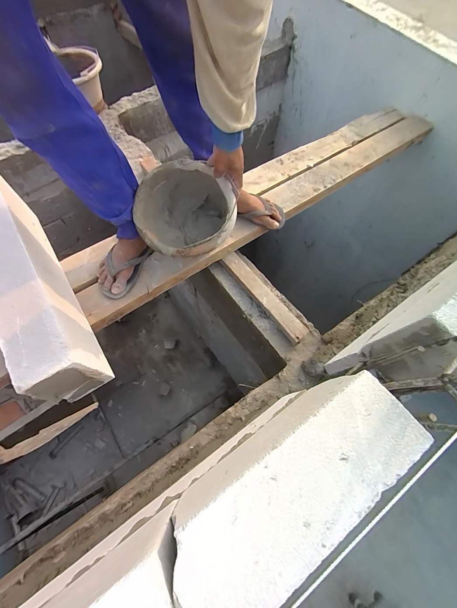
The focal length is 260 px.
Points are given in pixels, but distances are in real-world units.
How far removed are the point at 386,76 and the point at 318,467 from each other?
1.527 m

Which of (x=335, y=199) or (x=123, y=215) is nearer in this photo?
(x=123, y=215)

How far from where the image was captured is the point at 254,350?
101.5cm

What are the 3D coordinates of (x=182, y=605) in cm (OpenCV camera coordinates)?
(-4.0, 26.4, 22.5)

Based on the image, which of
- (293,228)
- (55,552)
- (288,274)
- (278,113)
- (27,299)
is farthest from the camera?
(288,274)

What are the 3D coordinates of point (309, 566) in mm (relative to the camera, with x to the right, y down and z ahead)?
(75, 245, 239)

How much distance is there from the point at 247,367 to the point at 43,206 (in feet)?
4.180

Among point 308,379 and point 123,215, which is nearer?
point 123,215

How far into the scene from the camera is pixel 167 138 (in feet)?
4.432

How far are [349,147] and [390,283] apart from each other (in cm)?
86.2

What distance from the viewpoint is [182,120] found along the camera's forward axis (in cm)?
59.8

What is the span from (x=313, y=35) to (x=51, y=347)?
5.877 feet

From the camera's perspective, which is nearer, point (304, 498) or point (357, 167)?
point (304, 498)

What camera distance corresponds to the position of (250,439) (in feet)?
1.483

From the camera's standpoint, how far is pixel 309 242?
206.8 cm

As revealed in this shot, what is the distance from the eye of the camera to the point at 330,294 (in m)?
2.100

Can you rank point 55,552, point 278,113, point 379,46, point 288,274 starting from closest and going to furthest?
point 55,552
point 379,46
point 278,113
point 288,274

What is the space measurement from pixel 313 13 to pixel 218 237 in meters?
1.443

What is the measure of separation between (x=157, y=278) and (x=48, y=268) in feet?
0.854

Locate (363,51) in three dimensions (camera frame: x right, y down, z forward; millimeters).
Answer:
(602, -1130, 1149)

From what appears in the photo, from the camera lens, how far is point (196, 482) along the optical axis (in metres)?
0.428

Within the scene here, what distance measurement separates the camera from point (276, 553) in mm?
242

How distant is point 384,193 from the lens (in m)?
1.420
